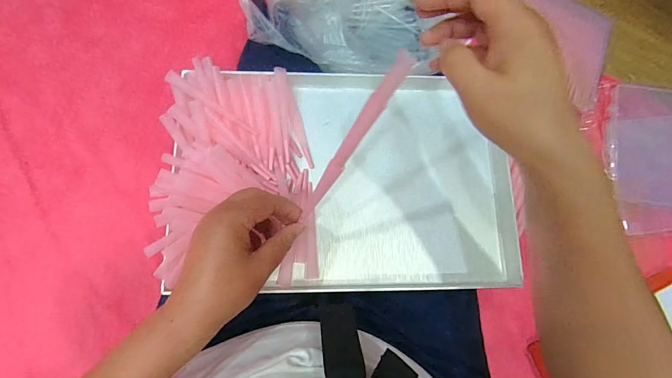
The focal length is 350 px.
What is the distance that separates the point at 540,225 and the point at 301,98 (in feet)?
0.997

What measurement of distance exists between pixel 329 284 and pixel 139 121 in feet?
1.307

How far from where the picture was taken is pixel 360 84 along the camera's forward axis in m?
0.433

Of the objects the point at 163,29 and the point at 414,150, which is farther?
the point at 163,29

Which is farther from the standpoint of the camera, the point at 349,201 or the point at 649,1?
the point at 649,1

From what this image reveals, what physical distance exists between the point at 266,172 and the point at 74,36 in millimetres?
418

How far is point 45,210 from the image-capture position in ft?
1.707

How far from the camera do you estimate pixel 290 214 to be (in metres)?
0.323

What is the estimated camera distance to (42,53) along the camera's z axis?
0.538m

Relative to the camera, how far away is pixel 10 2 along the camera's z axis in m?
0.539

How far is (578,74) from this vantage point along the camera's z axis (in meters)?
0.607

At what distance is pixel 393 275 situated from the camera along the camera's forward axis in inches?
15.62

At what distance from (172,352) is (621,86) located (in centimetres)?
77.0

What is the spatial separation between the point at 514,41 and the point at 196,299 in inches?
10.99

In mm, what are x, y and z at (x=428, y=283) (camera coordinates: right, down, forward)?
(105, 107, 396)

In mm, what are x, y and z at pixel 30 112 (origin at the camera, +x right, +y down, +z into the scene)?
(-467, -116, 532)

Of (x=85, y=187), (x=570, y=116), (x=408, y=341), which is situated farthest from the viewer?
(x=85, y=187)

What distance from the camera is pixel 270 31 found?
0.440 meters

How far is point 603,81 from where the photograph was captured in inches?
23.95

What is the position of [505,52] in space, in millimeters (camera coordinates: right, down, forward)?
(107, -86, 220)

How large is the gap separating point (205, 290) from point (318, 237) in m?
0.161

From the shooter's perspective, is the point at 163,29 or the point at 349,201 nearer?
the point at 349,201

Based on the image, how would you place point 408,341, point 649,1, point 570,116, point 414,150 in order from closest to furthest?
point 570,116
point 408,341
point 414,150
point 649,1
